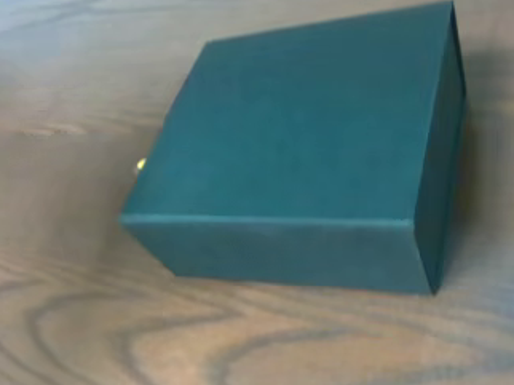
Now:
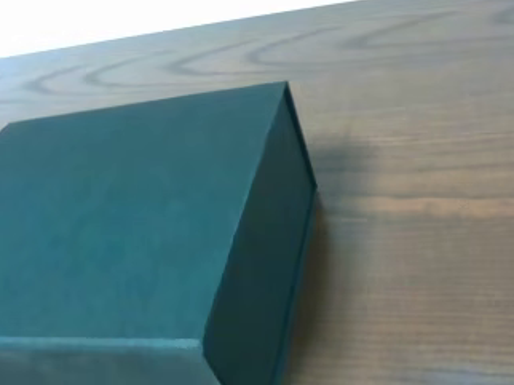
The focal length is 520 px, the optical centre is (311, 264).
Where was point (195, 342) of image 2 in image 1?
[408, 222]
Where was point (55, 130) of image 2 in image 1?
[251, 49]
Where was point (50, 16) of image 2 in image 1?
out of view
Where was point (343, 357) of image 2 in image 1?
[495, 236]
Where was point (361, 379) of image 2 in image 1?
[510, 253]
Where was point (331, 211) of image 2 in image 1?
[479, 114]
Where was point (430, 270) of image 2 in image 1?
out of view
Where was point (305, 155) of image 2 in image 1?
[462, 65]
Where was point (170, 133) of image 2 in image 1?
[355, 53]
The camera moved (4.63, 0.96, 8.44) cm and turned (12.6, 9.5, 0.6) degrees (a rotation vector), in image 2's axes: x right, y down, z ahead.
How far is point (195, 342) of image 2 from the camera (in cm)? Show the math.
Same point in image 1: (408, 222)
Lens distortion: small
Corrected for the turn = (408, 222) rotated by (-12.6, -9.5, -0.6) degrees = (321, 336)
Disparity in x = 321 − 195 = 126 px
Pixels from centre = 321 − 311 = 10 px
Depth = (focal length × move right − pixels from centre × move ahead) ÷ disparity = (520 × 4.63 − 10 × 8.44) ÷ 126 = (2407.6 − 84.4) ÷ 126 = 2323.2 ÷ 126 = 18.4 cm
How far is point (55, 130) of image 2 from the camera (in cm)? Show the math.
Same point in image 1: (251, 49)
Lens distortion: small
Corrected for the turn = (251, 49) rotated by (-12.6, -9.5, -0.6) degrees = (166, 170)
Disparity in x = 166 − 55 = 111 px
Pixels from centre = 166 − 311 = -145 px
Depth = (focal length × move right − pixels from centre × move ahead) ÷ disparity = (520 × 4.63 − (-145) × 8.44) ÷ 111 = (2407.6 − (-1223.8)) ÷ 111 = 3631.4 ÷ 111 = 32.7 cm
